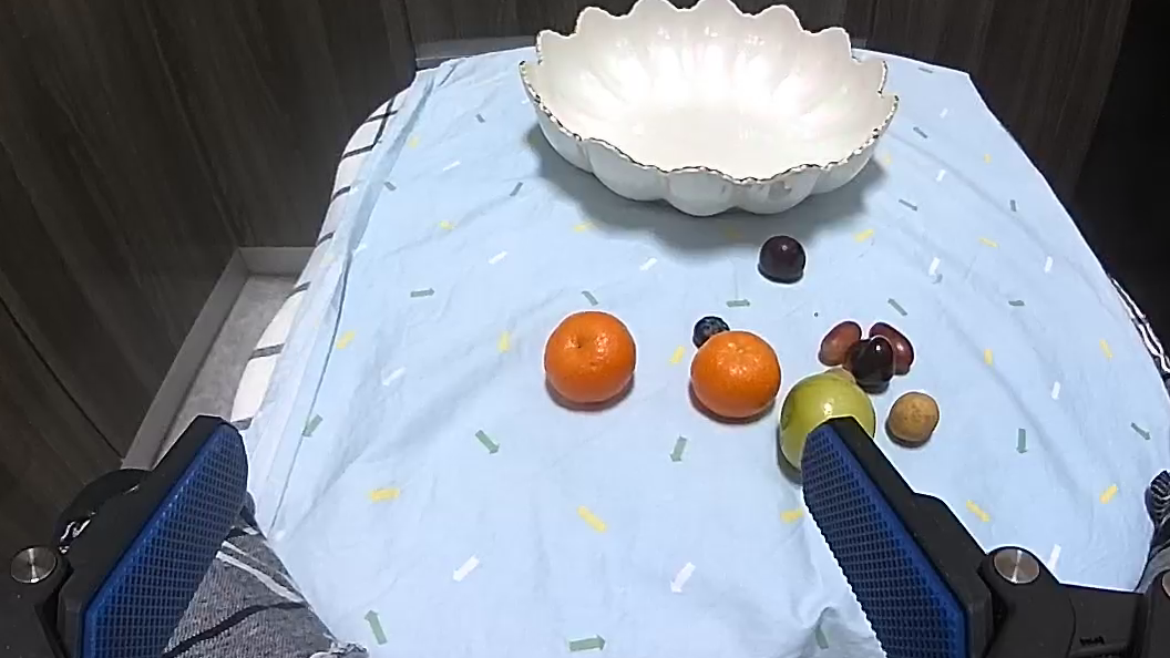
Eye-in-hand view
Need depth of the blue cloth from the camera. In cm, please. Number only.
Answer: 26.3
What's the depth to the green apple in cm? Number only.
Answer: 28.3
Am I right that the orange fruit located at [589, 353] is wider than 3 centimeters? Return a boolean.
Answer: True
